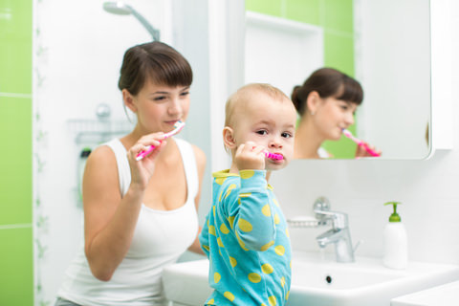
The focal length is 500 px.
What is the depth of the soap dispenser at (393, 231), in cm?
121.8
